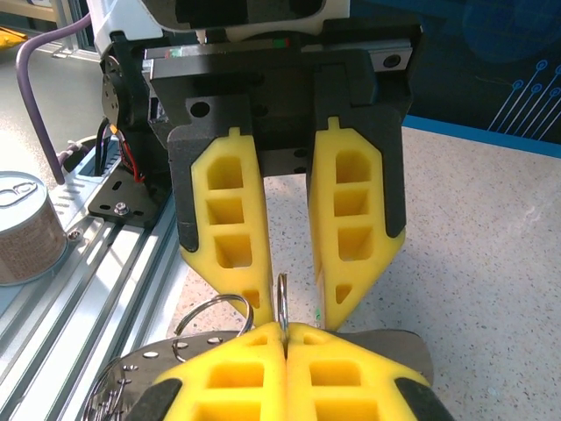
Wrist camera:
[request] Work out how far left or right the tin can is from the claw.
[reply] Left by 19.8 centimeters
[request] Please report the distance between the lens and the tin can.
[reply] 26.1 centimeters
